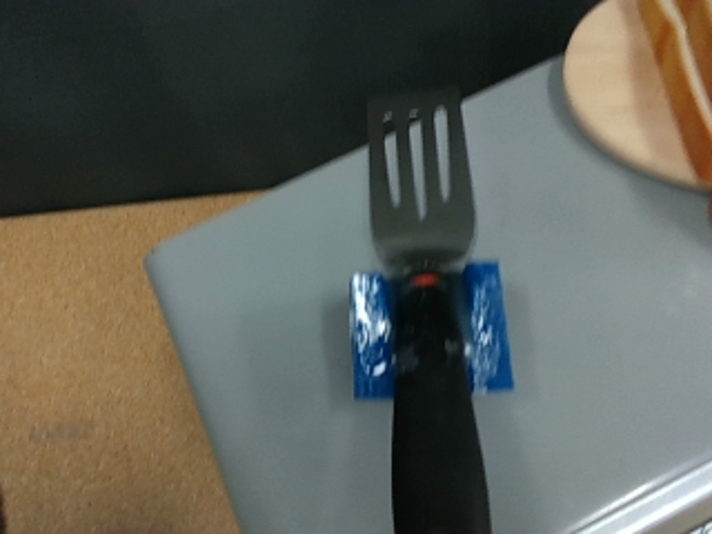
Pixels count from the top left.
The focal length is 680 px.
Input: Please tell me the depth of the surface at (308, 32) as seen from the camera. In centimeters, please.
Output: 44.8 centimeters
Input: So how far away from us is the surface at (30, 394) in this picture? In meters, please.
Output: 0.540 meters
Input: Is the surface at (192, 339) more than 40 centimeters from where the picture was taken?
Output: No
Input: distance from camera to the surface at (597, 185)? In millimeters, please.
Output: 274 millimeters
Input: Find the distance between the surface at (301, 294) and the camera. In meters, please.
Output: 0.270 meters
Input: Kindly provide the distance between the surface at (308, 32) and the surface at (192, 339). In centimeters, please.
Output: 25.7 centimeters
